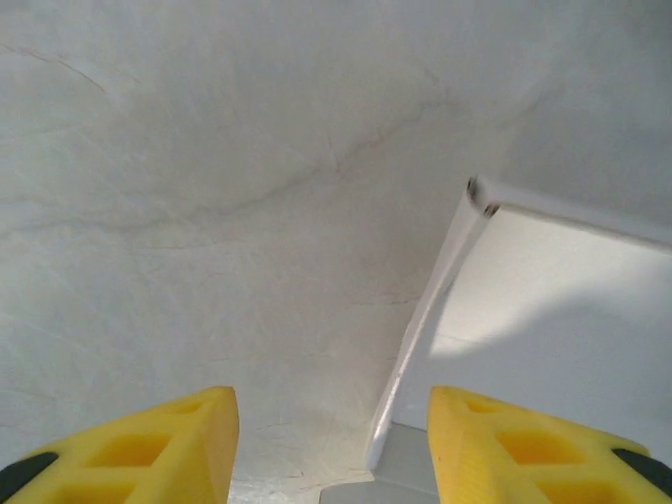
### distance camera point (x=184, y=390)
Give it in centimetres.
Roughly 20 cm.

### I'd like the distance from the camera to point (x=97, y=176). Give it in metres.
Roughly 0.20 m.

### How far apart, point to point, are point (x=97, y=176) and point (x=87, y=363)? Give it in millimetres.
Roughly 89 mm.

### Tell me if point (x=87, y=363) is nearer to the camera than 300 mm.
Yes.

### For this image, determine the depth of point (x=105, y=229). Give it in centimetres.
Roughly 19 cm.

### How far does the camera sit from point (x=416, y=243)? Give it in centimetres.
Roughly 20 cm.

